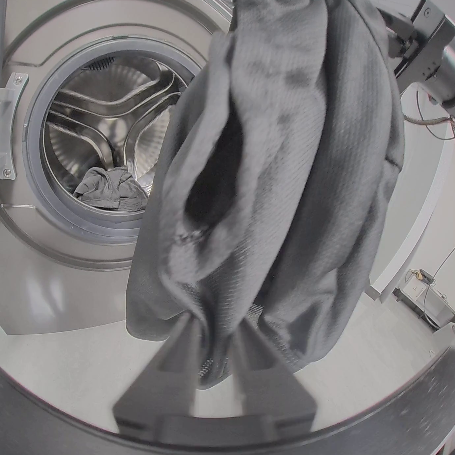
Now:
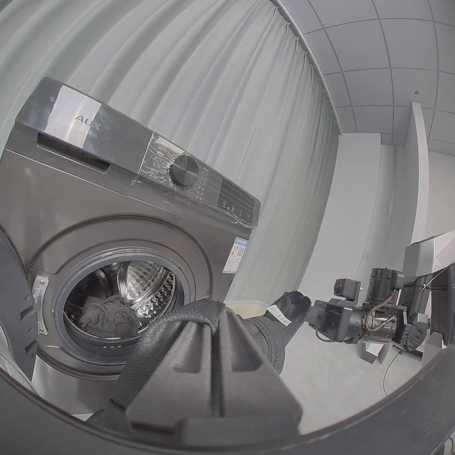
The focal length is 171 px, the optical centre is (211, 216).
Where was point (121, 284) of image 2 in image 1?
[129, 163]
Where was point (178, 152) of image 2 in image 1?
out of view
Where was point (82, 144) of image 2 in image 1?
out of view
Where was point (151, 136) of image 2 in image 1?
out of view
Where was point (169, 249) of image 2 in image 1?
[203, 59]
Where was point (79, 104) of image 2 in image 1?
out of view
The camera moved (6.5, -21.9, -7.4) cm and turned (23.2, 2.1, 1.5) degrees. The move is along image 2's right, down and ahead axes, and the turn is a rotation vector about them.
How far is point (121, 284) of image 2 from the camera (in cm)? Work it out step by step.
Match in image 1: (129, 163)
Lens distortion: too large to triangulate
Depth by eye ≈ 57.5 cm
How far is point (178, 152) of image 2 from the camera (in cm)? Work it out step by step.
Match in image 1: out of view, so can't triangulate
Depth by eye ≈ 32.3 cm
